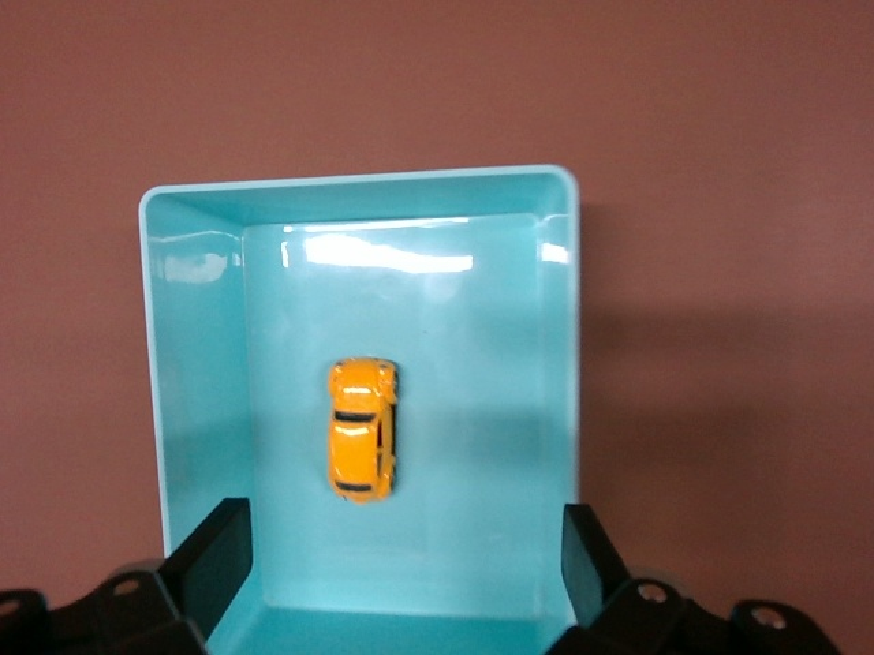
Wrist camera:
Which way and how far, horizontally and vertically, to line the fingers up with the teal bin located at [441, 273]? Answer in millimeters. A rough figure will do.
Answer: 10 millimetres right and 86 millimetres up
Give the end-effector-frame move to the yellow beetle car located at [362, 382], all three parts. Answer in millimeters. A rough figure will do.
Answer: 42 millimetres left, 13 millimetres up and 189 millimetres forward
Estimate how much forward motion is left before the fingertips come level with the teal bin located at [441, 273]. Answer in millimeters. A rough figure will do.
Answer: about 219 millimetres
